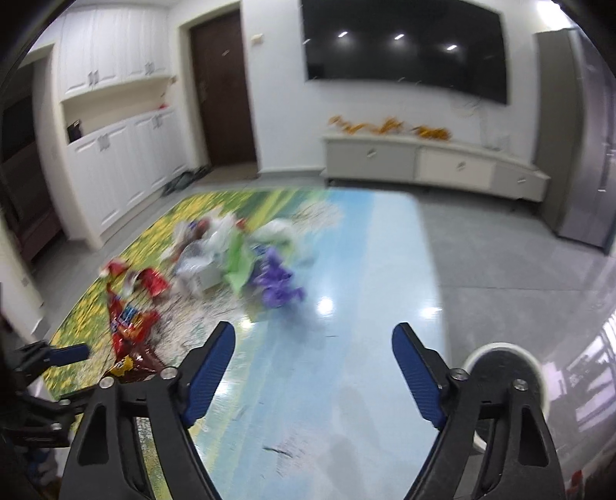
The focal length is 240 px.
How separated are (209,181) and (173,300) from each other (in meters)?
2.31

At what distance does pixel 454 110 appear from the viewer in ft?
4.10

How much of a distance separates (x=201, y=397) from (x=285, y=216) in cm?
38.7

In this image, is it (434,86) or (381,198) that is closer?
(381,198)

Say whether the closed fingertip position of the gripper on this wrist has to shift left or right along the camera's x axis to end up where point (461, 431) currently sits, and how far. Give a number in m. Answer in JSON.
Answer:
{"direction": "right", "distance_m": 0.039}

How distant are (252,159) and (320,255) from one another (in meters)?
2.53

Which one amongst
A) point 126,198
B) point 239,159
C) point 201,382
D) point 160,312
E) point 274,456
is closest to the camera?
point 201,382

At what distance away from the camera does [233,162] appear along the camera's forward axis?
2537 millimetres

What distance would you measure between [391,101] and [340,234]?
5.139ft

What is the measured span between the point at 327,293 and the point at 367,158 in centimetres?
138.4

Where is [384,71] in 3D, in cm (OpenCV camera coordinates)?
(48.7, -130.1, 117.5)

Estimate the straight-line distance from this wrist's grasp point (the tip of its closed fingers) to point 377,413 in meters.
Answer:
0.11

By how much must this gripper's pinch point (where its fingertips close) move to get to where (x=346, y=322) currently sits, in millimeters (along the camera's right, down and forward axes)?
(34, 27, 111)

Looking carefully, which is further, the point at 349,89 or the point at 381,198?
the point at 349,89

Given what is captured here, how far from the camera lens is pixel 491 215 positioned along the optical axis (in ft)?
4.51

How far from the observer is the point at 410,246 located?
0.34 metres

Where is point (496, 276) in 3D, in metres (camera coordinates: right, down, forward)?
(0.884, 0.071, 0.894)

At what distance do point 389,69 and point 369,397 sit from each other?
70.77 inches

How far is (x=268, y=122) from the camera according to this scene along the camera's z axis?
164.3 centimetres

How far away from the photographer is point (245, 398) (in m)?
0.18

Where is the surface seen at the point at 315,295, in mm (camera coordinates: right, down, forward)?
(3, 39, 275)

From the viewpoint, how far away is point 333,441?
147 millimetres

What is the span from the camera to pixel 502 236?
3.801ft

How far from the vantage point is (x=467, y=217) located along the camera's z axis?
1339 mm

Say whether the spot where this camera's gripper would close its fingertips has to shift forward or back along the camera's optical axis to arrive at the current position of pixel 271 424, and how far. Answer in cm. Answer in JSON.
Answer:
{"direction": "forward", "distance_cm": 3.1}

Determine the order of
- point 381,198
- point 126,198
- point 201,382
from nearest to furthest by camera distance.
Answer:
point 201,382
point 381,198
point 126,198

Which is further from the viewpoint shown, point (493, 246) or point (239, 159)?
point (239, 159)
